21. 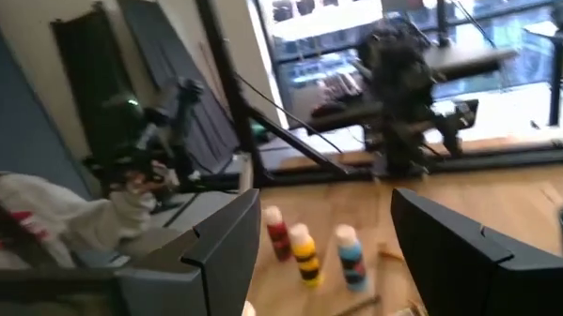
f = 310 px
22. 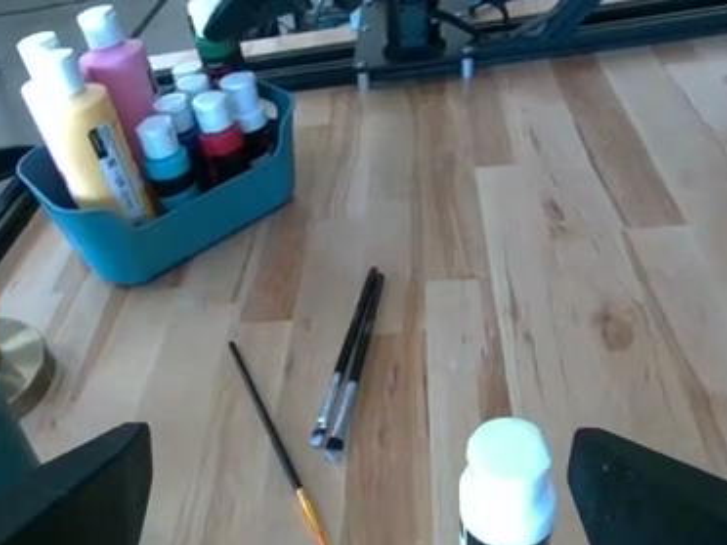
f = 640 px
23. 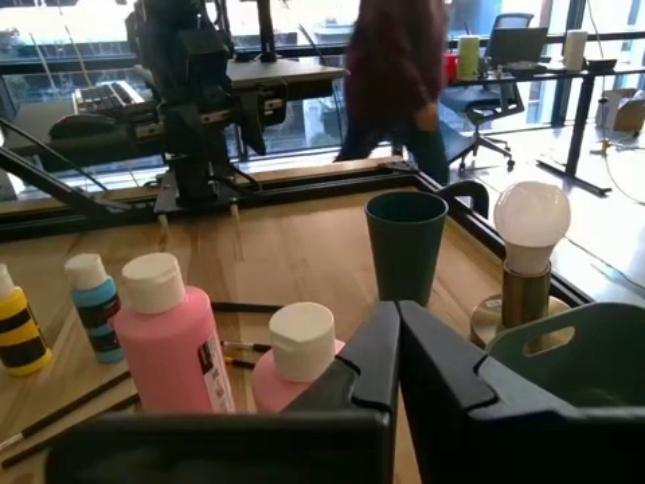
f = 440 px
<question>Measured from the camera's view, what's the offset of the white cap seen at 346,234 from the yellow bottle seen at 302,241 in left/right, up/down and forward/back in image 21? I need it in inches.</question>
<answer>2.4 inches right, 0.7 inches up, 1.2 inches back</answer>
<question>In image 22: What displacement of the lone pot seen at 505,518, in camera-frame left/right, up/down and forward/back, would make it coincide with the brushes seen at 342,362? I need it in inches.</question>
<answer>1.8 inches left, 2.1 inches up, 6.7 inches forward</answer>
